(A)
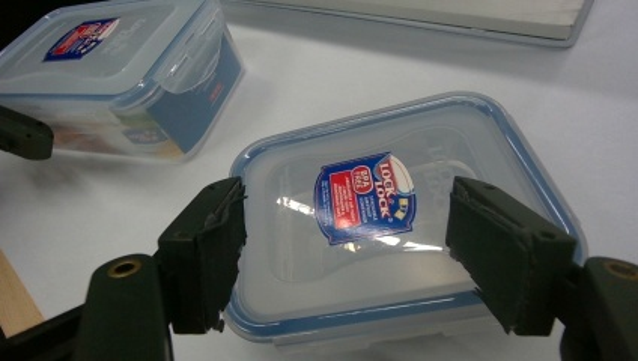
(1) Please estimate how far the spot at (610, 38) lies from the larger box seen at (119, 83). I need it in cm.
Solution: approx 30.8 cm
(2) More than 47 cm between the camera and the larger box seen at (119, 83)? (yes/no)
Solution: no
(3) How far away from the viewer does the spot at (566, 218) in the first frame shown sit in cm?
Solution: About 9.1 cm.
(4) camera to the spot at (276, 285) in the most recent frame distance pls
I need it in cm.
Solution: Looks like 11.6 cm.
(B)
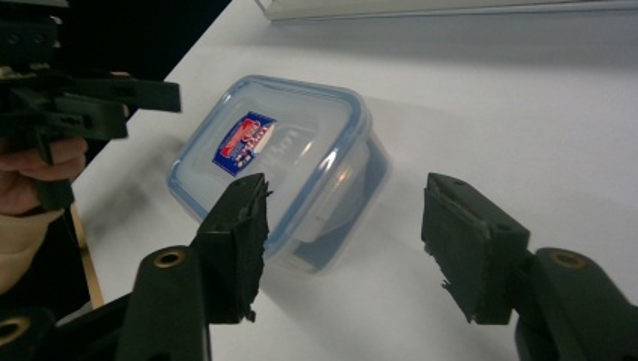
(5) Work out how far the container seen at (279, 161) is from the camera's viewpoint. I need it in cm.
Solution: Looks like 15.6 cm.
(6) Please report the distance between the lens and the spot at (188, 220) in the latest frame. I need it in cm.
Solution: Depth: 26.5 cm.
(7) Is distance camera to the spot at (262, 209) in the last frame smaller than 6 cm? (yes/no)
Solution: no
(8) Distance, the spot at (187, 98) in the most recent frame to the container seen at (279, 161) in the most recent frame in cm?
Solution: It's about 29.0 cm.
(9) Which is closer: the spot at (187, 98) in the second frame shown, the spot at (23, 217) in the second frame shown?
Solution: The spot at (23, 217) in the second frame shown is nearer.
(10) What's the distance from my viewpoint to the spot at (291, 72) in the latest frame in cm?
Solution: Approximately 29.4 cm.
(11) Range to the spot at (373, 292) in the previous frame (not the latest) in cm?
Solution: That's 10.6 cm.
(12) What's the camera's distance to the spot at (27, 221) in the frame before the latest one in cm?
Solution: The camera is 24.9 cm from the spot at (27, 221) in the frame before the latest one.
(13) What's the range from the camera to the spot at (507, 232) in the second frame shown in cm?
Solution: Looks like 6.6 cm.
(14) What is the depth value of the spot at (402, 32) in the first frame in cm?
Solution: About 26.6 cm.
